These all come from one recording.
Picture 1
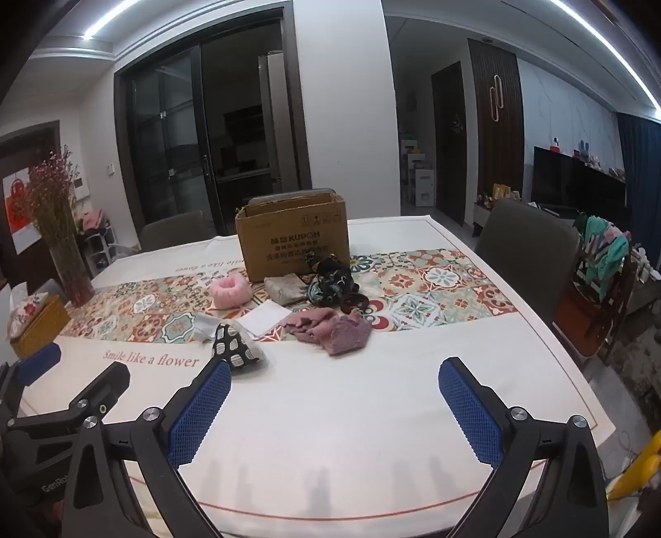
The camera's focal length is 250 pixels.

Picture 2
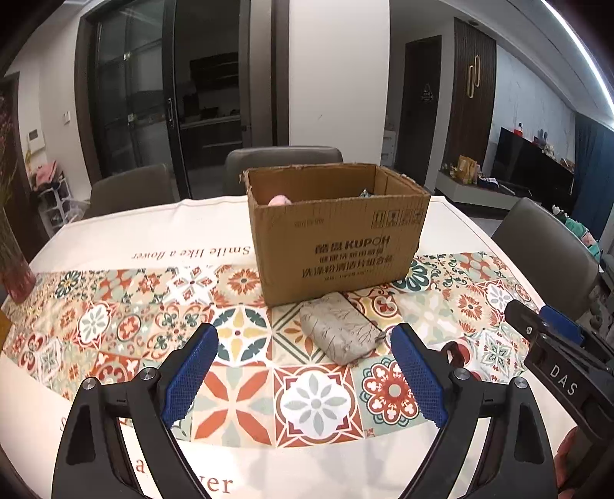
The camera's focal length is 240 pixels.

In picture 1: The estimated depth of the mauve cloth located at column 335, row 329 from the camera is 36.2 cm.
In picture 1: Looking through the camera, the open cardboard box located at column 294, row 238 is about 51.9 cm away.
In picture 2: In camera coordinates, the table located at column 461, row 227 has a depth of 52.1 cm.
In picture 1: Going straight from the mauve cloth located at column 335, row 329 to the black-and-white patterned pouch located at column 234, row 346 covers 14.5 cm.
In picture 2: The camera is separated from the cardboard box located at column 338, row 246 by 28.2 cm.
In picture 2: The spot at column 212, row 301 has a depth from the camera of 32.9 cm.
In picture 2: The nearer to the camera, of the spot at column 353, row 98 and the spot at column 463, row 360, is the spot at column 463, row 360.
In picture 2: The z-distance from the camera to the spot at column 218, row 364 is 25.3 cm.
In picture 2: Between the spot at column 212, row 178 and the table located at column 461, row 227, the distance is 303.2 cm.
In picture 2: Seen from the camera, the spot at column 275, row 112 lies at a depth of 117.8 cm.
